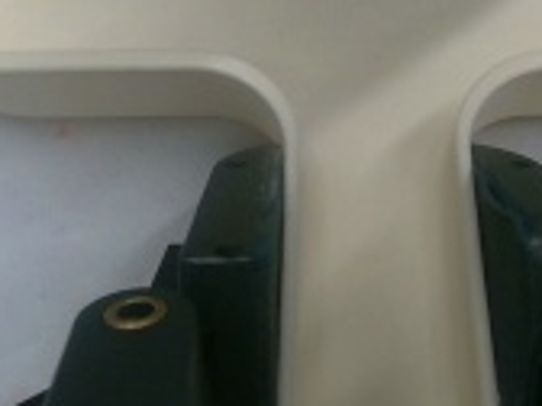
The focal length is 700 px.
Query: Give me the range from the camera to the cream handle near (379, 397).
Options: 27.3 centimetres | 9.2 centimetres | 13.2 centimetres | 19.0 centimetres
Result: 9.2 centimetres
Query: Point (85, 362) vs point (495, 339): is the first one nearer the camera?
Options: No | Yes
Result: Yes
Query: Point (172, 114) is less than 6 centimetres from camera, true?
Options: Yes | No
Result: No
